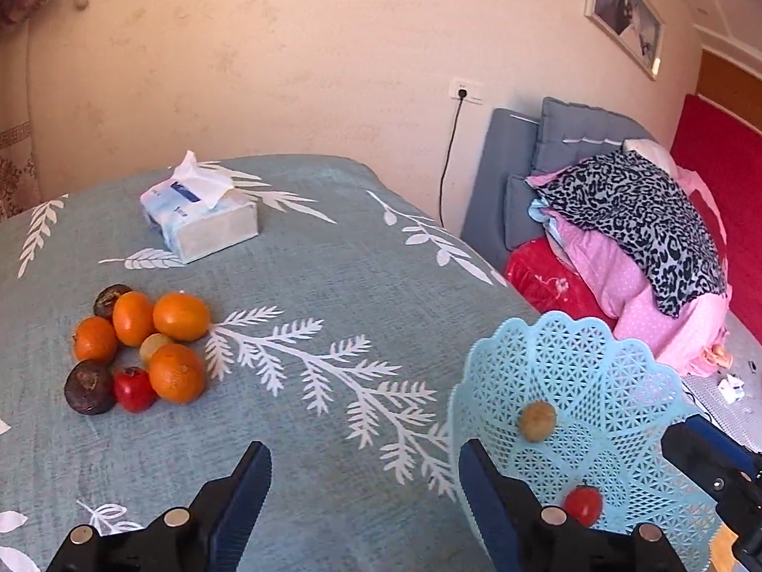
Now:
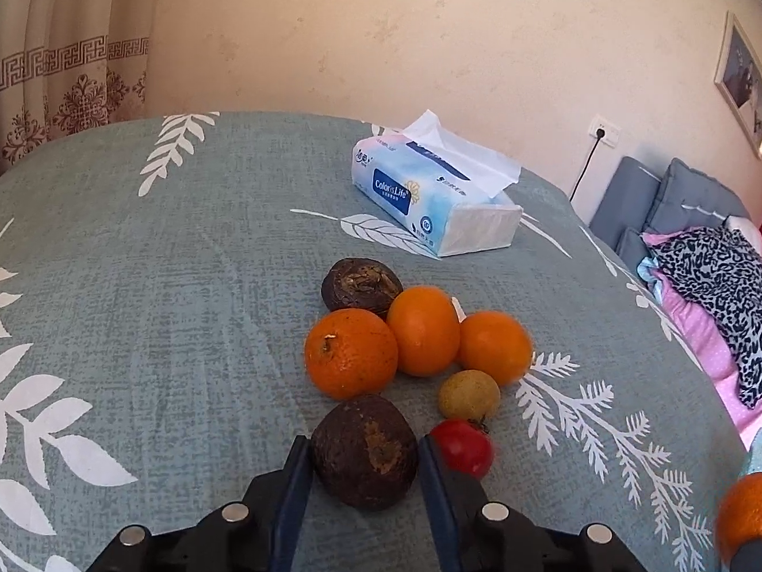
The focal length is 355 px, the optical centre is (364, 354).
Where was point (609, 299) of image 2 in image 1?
[360, 248]
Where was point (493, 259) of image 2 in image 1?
[232, 251]
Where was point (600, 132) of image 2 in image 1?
[462, 92]
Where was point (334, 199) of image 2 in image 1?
[130, 243]
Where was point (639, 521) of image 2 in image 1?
[318, 427]
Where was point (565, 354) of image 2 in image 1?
[271, 305]
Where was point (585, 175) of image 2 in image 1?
[455, 138]
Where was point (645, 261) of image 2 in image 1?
[535, 203]
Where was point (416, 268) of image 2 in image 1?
[162, 278]
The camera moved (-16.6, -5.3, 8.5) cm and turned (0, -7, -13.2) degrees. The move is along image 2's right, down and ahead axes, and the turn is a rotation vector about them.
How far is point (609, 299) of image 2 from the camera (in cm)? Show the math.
Same point in image 1: (360, 248)
Lens distortion: too large to triangulate
Depth by eye ≈ 27.8 cm
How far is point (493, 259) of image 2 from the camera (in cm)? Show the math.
Same point in image 1: (232, 251)
Lens distortion: too large to triangulate
Depth by eye ≈ 25.8 cm
